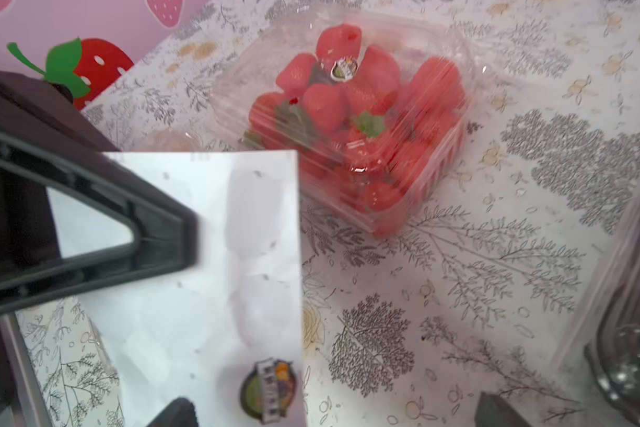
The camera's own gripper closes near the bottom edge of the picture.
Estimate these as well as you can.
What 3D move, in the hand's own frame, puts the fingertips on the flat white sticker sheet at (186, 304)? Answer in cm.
left: 4.4, up: 2.1 and forward: 1.9

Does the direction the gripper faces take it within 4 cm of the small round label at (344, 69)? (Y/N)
N.

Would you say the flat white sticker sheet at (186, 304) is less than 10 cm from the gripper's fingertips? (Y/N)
Y.

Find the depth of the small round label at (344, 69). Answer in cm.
25.7

